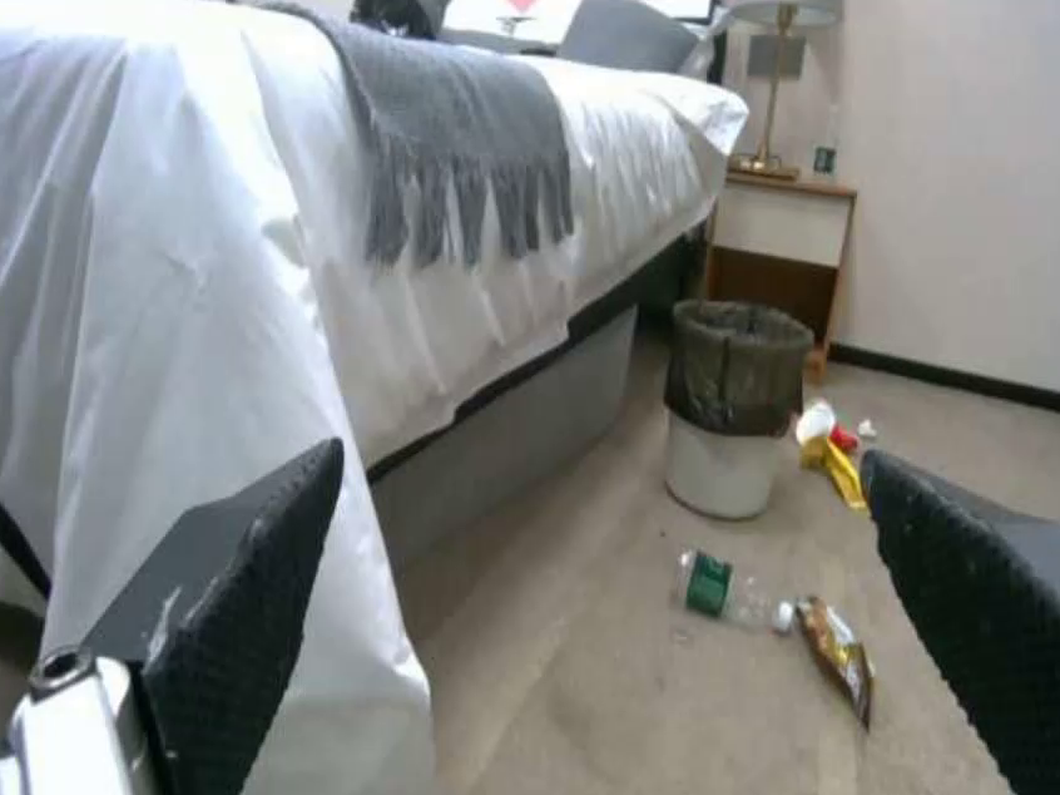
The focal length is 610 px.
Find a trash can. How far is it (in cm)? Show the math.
Position in the image: (733, 391)
Edges: (666, 402), (791, 416)
Apparent size = √((791 - 666)² + (416 - 402)²) = 126 px
Physical size ≈ 21.1 cm
Distance from the camera = focal length × physical size / apparent size = 610 × 21.1 / 126 = 102.2 cm
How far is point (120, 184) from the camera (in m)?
0.407
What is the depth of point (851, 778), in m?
0.667
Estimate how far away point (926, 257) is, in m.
1.846
